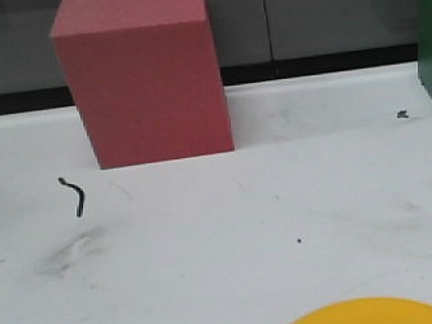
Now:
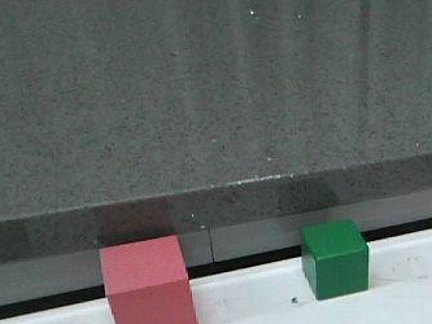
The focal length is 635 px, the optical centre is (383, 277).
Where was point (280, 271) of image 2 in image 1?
[381, 77]
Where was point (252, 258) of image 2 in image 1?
[334, 56]
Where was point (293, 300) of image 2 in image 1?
[401, 113]
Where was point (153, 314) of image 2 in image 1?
[145, 97]
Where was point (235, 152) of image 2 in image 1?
out of view
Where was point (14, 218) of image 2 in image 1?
out of view
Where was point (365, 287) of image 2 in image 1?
out of view
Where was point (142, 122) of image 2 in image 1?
out of view
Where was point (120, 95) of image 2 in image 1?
out of view
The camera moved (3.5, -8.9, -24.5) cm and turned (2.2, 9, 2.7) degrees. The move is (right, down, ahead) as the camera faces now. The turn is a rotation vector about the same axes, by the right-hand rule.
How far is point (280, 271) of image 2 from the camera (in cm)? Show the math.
Match in image 1: (381, 77)
Lens distortion: small
Without the rotation = (381, 77) rotated by (-2.2, -9, -2.7) degrees = (272, 104)
Parallax in y = 104 - 271 = -167 px
Pixels from centre = 104 - 277 = -173 px
Depth = (focal length * move down - pixels from centre * move ahead) / parallax = (635 * (-8.9) - (-173) * (-24.5)) / (-167) = (-5651.5 - 4238.5) / (-167) = -9890 / (-167) = 59.2 cm
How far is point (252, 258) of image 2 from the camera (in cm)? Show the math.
Match in image 1: (334, 56)
Lens distortion: small
Without the rotation = (334, 56) rotated by (-2.2, -9, -2.7) degrees = (223, 83)
Parallax in y = 83 - 258 = -175 px
Pixels from centre = 83 - 277 = -194 px
Depth = (focal length * move down - pixels from centre * move ahead) / parallax = (635 * (-8.9) - (-194) * (-24.5)) / (-175) = (-5651.5 - 4753) / (-175) = -10404.5 / (-175) = 59.5 cm
